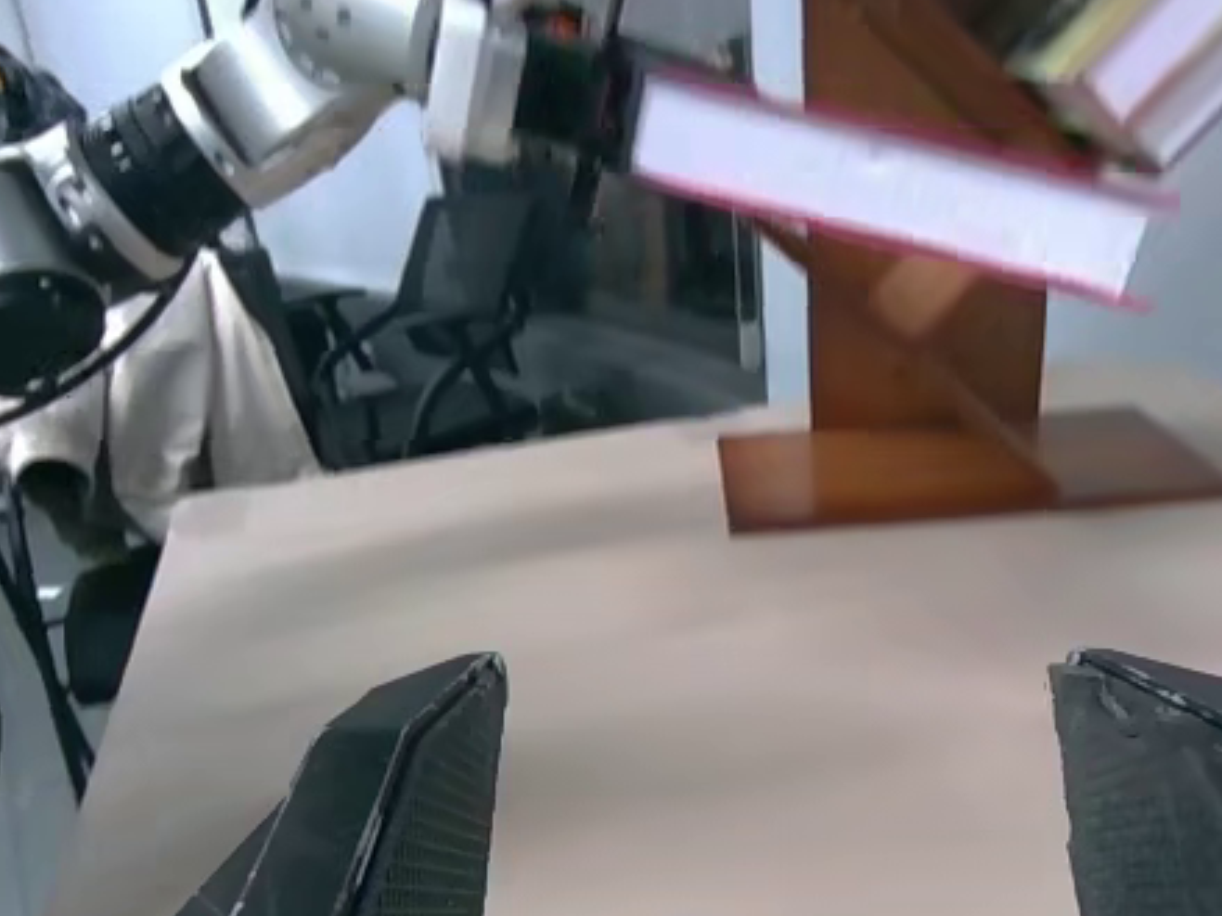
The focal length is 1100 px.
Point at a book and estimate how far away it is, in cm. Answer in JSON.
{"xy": [1034, 224], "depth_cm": 37.4}
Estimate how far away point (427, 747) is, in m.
0.080
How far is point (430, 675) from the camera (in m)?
0.096
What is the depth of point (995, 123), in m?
0.595
